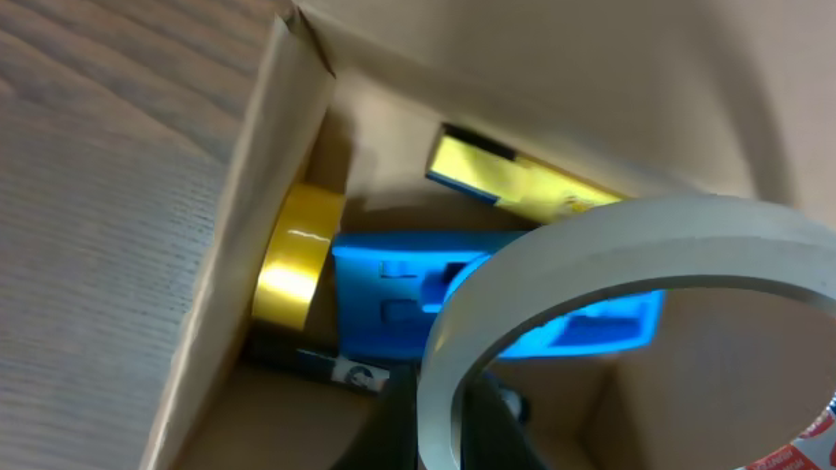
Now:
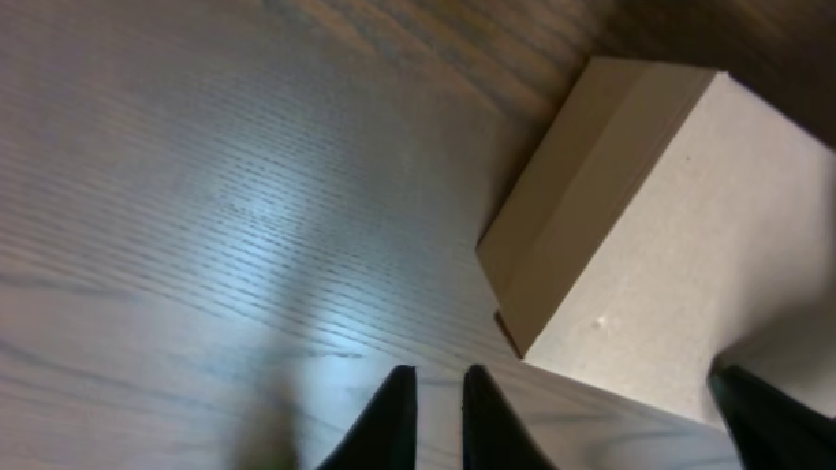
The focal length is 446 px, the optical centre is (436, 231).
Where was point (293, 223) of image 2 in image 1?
out of view
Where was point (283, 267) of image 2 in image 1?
out of view
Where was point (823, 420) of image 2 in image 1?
moved
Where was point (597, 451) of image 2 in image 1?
out of view
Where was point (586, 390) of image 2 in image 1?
out of view
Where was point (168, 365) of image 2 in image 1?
out of view
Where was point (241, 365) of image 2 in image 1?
out of view
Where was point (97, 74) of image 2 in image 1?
out of view
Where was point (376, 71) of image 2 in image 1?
[16, 110]
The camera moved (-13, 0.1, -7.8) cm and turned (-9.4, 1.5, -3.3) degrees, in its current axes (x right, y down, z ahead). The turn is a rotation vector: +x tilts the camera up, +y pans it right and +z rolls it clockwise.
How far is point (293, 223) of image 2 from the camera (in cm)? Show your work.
Match in image 1: out of view, so can't triangulate
Depth by eye: about 25.8 cm
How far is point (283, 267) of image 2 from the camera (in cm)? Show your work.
Match in image 1: out of view, so can't triangulate
Depth by eye: about 26.8 cm
